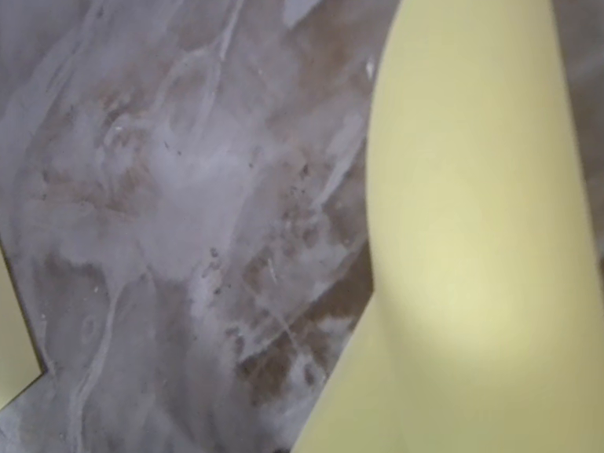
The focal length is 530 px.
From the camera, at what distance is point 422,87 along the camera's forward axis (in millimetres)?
85

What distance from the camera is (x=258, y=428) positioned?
0.359 feet

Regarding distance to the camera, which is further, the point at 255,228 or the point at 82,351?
the point at 82,351

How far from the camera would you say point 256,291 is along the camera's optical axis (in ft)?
0.356

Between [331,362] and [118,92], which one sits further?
[118,92]

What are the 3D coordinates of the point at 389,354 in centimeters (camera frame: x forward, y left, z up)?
(8.8, -1.5, -2.1)

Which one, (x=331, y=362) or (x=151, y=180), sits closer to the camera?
(x=331, y=362)

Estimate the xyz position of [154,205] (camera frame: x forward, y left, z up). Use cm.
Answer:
(12.7, 3.3, 0.4)

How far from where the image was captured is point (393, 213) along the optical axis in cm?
8.8

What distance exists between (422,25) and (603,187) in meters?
0.037

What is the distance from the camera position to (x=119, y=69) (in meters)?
0.132

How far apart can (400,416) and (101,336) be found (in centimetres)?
8.7

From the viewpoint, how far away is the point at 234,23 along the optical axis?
110 mm

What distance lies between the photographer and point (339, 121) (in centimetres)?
9.5

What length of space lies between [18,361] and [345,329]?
0.383ft

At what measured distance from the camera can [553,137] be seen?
0.073 meters

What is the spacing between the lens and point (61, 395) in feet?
0.504

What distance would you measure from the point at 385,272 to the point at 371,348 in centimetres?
1.3

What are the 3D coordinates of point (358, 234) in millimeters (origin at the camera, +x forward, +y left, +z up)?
(93, -10, -2)

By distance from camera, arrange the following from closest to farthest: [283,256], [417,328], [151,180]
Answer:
[417,328] < [283,256] < [151,180]

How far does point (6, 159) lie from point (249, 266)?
0.309 feet

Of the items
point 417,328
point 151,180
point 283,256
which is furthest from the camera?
point 151,180
